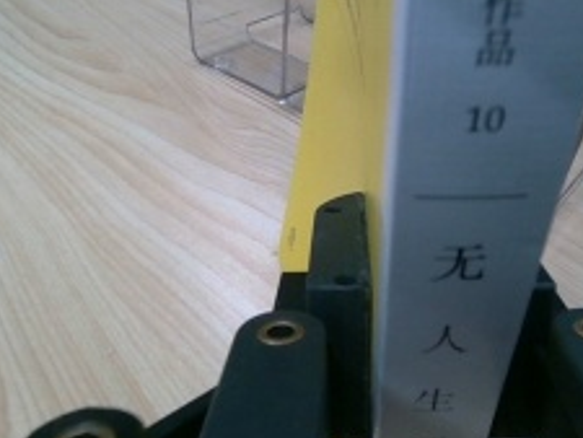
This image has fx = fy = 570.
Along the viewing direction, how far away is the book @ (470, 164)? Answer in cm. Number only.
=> 5.2
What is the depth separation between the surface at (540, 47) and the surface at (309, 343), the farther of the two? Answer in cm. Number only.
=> 2.4
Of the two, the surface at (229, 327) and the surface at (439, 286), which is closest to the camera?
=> surface at (439, 286)
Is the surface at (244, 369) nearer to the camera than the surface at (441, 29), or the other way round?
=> surface at (441, 29)
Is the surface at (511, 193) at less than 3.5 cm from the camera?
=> No.
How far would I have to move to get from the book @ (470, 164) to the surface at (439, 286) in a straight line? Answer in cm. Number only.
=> 1.6
